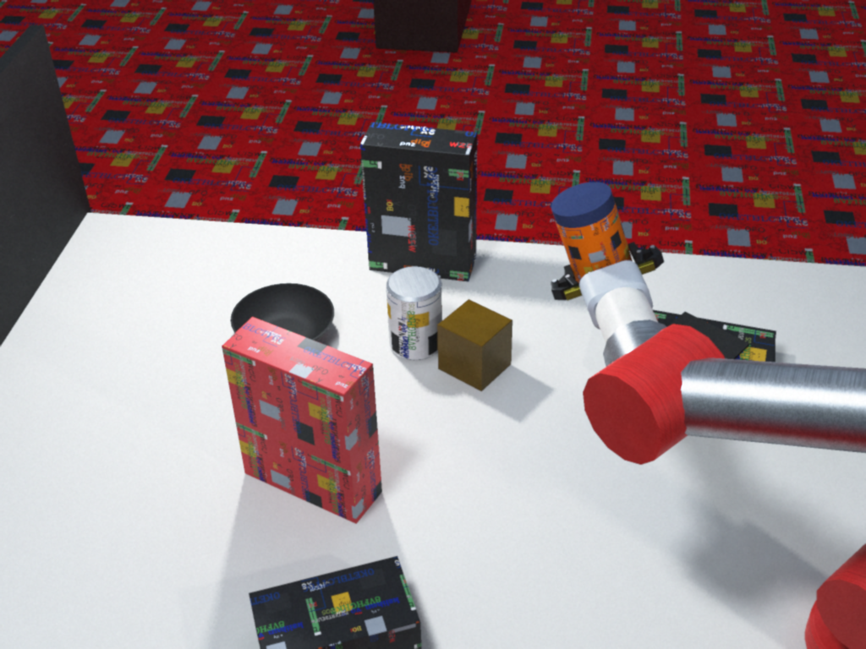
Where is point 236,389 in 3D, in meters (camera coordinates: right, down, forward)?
(-0.224, 0.074, 1.302)

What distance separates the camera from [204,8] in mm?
4142

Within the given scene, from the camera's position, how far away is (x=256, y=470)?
138.3cm

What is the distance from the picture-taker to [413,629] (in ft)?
3.822

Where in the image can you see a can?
(413, 312)

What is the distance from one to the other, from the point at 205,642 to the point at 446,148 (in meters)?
0.721

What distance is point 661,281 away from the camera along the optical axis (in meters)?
1.678

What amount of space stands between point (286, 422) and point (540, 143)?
2251 mm

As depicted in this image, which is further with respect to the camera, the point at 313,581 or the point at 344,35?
the point at 344,35

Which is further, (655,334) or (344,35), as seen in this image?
(344,35)

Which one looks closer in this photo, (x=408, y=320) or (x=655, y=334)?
(x=655, y=334)

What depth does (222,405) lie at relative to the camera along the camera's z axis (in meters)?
1.496

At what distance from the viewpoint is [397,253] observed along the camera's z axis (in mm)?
1680

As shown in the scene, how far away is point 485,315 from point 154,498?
1.569 ft

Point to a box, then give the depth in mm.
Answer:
[305,417], 1264 mm

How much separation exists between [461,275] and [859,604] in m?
0.769

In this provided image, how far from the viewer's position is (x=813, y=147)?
3.344 m

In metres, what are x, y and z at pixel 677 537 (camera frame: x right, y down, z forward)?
(0.282, 0.245, 1.316)

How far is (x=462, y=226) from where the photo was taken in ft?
5.323
